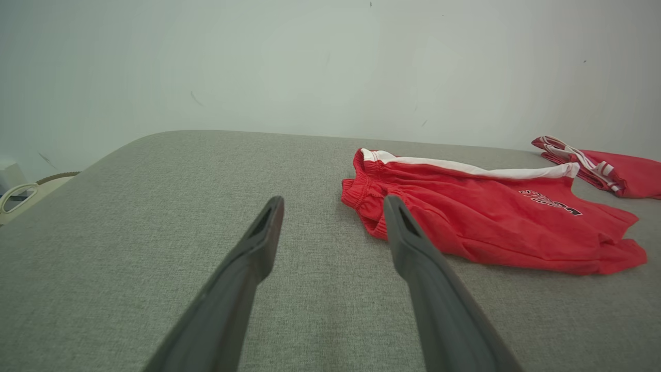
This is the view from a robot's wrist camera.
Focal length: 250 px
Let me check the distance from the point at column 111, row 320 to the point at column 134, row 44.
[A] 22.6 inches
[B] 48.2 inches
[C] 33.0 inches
A
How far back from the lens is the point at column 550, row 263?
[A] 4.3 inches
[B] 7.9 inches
B
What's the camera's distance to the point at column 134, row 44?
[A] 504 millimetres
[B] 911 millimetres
A
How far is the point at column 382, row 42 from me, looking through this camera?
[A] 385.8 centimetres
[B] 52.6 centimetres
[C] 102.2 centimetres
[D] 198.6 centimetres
B
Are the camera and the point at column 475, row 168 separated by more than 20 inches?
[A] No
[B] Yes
A
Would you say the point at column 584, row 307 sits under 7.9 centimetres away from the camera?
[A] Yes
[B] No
B
